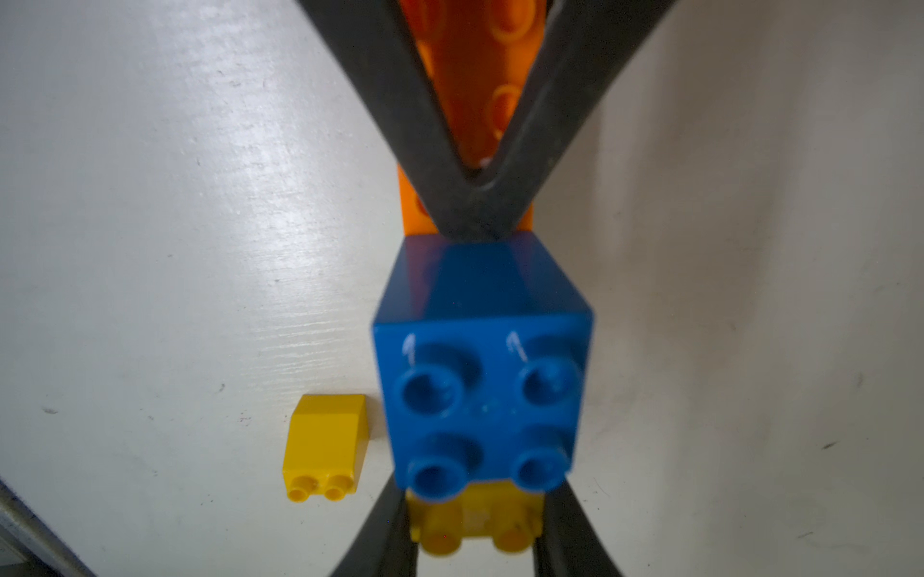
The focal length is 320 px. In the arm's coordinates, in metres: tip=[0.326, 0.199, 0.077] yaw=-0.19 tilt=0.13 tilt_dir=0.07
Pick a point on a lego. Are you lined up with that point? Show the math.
Lego: at (328, 427)
Where the gripper would land: (450, 327)
Gap right in the image ≈ -0.061 m
Gap up in the image ≈ -0.040 m
Image right, in the arm's axes = (cos(yaw), sin(yaw)) = (cos(-0.19), sin(-0.19)) = (0.982, -0.189)
Image up, in the arm's axes = (-sin(yaw), cos(yaw)) = (0.189, 0.982)
Move = gap right · image right + gap up · image up = -0.061 · (0.982, -0.189) + (-0.040) · (0.189, 0.982) = (-0.067, -0.028) m
Goal = tip + move = (0.326, 0.199) + (-0.067, -0.028) = (0.259, 0.171) m
Distance to move = √((-0.067)² + (-0.028)²) = 0.073 m
Lined up (within 0.02 m)? 0.073 ≥ 0.02, so no
